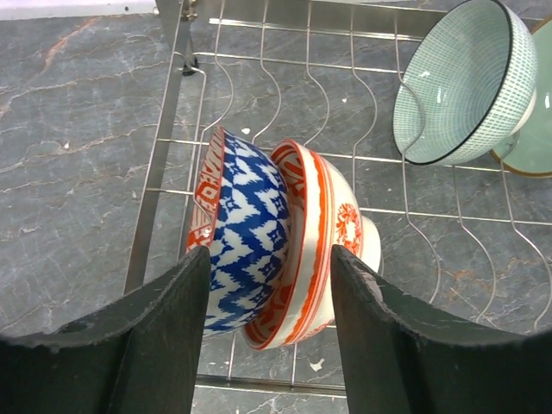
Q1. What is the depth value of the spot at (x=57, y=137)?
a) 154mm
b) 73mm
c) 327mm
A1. c)

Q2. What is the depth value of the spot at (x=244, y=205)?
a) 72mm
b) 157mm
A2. b)

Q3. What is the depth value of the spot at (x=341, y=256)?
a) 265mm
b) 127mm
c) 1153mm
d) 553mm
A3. b)

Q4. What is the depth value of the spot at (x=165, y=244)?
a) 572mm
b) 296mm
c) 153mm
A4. b)

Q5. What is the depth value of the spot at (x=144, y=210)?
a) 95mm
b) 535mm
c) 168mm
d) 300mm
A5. d)

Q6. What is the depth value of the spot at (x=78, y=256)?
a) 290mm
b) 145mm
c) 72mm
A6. a)

